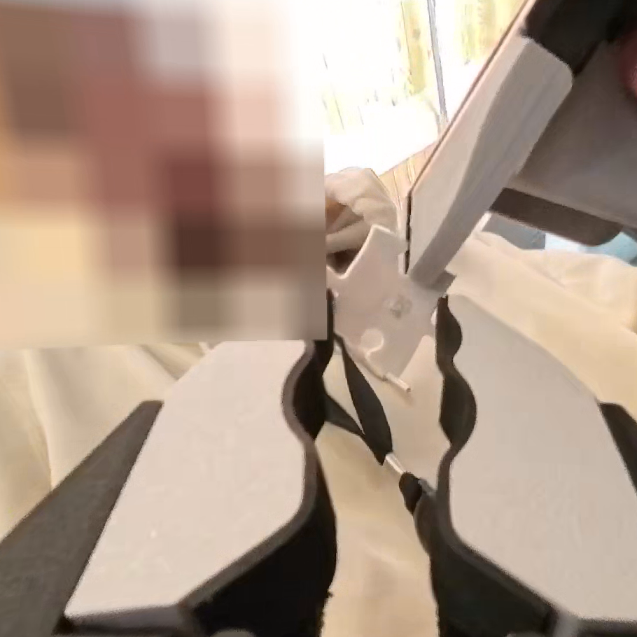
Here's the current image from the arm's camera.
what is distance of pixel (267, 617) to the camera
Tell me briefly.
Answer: Its depth is about 6.9 centimetres.
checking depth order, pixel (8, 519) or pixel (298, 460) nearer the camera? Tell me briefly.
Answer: The closer one is pixel (298, 460).
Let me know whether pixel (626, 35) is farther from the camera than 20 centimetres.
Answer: Nope.
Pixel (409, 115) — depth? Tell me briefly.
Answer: The depth is 343.8 centimetres.
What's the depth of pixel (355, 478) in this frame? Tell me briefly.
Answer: Depth: 34.4 centimetres.
